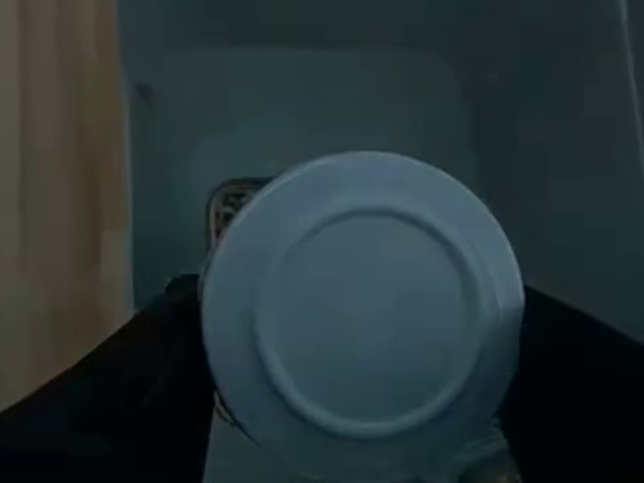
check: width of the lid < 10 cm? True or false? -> True.
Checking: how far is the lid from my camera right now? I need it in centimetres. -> 9.1
